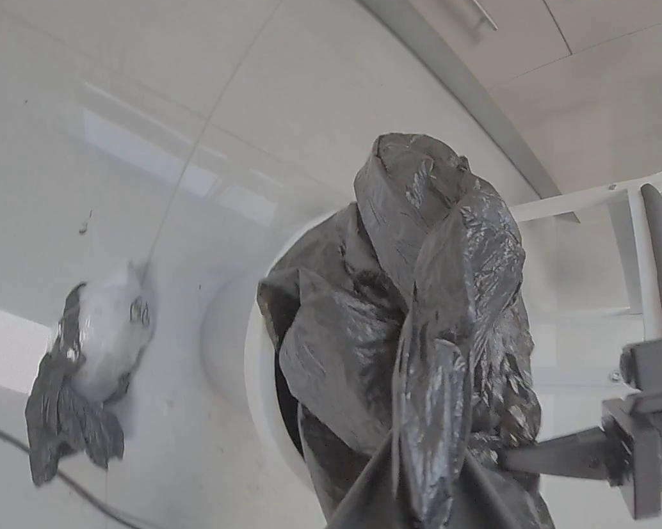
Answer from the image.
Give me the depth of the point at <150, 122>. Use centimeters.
The depth is 38.2 cm.
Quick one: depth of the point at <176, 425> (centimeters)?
Estimated at 35.6 cm.
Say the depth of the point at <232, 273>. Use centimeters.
42.8 cm or so.
